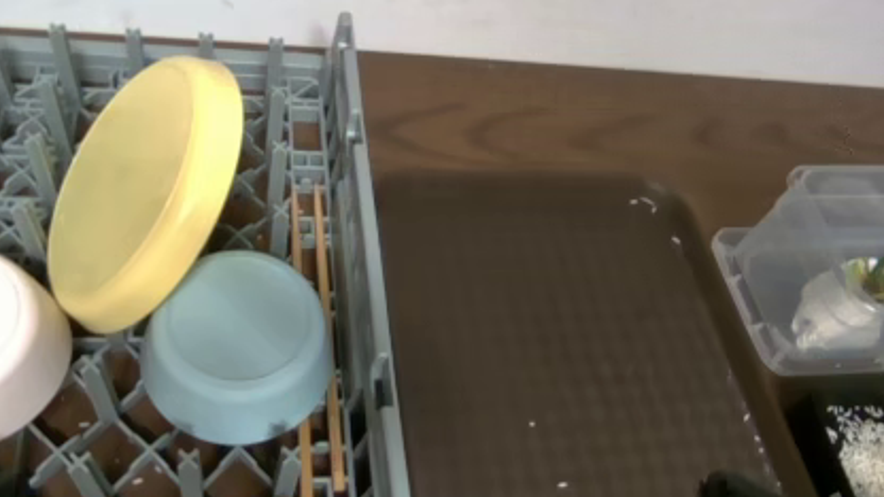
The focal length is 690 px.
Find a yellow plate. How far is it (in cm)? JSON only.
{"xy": [151, 170], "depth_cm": 39.5}
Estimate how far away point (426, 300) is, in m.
0.528
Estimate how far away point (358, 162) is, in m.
0.464
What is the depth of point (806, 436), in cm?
51.7
